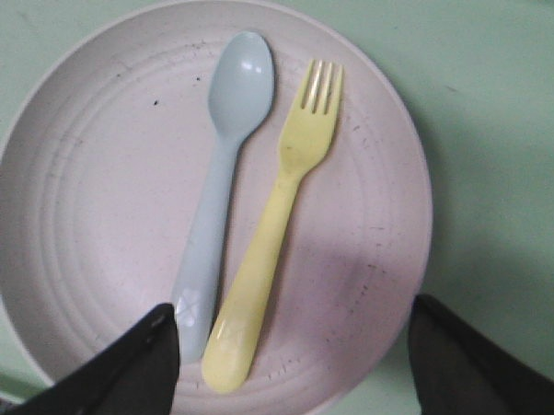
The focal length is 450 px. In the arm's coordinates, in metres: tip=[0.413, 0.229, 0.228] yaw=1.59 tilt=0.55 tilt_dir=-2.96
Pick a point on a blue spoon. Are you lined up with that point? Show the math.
Blue spoon: pixel (222, 176)
Going straight down, the gripper lands at: (322, 315)
Error right in the image ≈ -0.045 m
Error up in the image ≈ 0.066 m
Image right, in the arm's axes = (cos(yaw), sin(yaw)) = (cos(1.59), sin(1.59)) = (-0.019, 1.000)
Image up, in the arm's axes = (-sin(yaw), cos(yaw)) = (-1.000, -0.019)
Move = error right × image right + error up × image up = -0.045 × (-0.019, 1.000) + 0.066 × (-1.000, -0.019) = (-0.065, -0.046) m
New position = tip + move = (0.413, 0.229) + (-0.065, -0.046) = (0.348, 0.183) m
Length of the move = √((-0.065)² + (-0.046)²) = 0.080 m
Lined up (within 0.02 m)? 0.080 ≥ 0.02, so no
